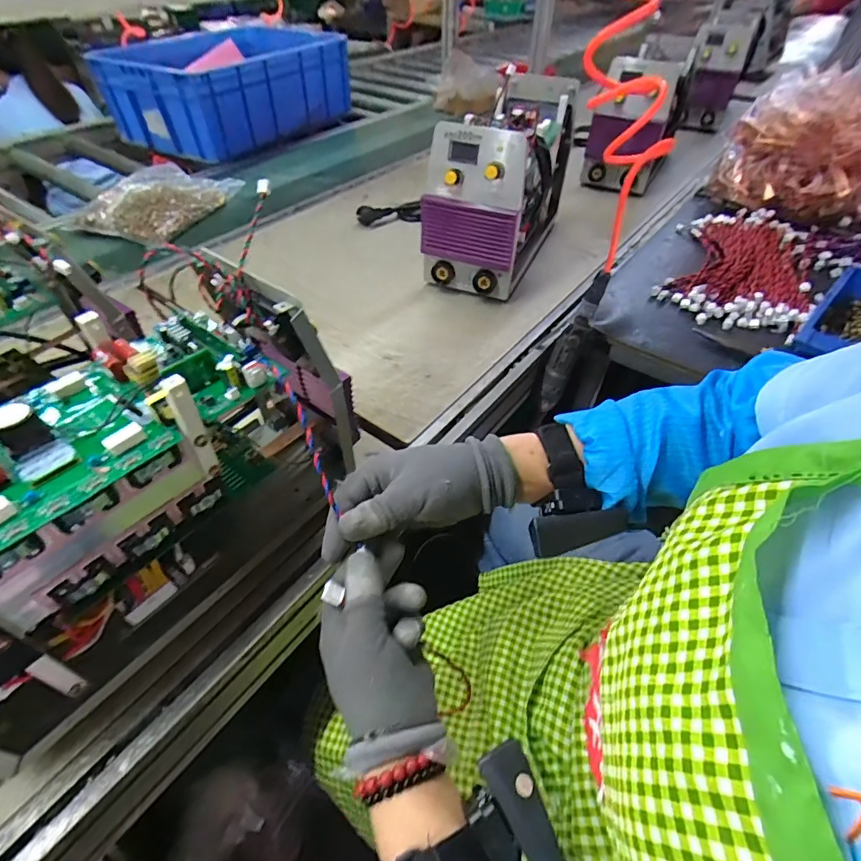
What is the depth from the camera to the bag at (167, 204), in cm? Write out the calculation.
Edges: (69, 226), (244, 183)
Actual size across the view ≈ 38.1 cm
Size in pixels = √((244 − 69)² + (226 − 183)²) = 180 px
Focal length ≈ 470 px
Distance = focal length × actual size ÷ size in pixels = 470 × 38.1 ÷ 180 = 99.5 cm
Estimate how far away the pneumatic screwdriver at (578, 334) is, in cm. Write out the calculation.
Edges: (604, 270), (538, 412)
Actual size across the view ≈ 22.8 cm
Size in pixels = √((604 − 538)² + (412 − 270)²) = 157 px
Distance = focal length × actual size ÷ size in pixels = 470 × 22.8 ÷ 157 = 68.3 cm
